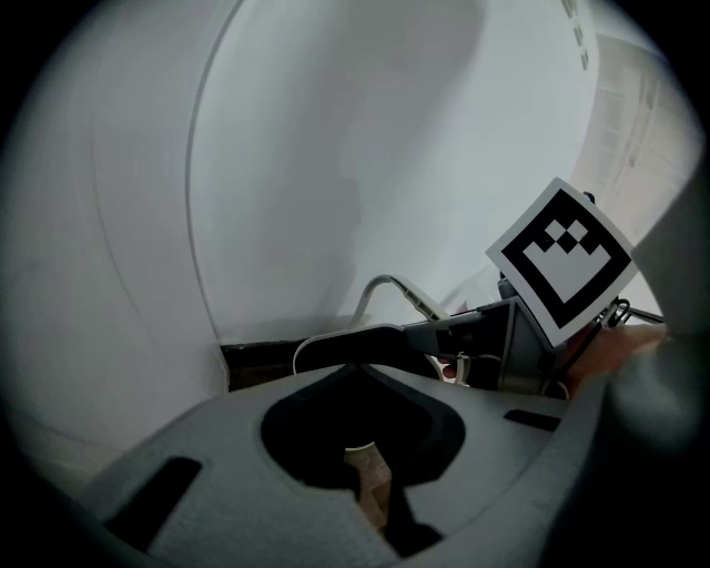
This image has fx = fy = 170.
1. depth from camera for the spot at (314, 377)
8.5cm.
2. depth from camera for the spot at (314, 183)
16.7cm.
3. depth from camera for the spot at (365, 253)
26.4cm.
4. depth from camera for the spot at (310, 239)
21.0cm.
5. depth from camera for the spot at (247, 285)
21.5cm.
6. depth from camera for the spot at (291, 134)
12.4cm.
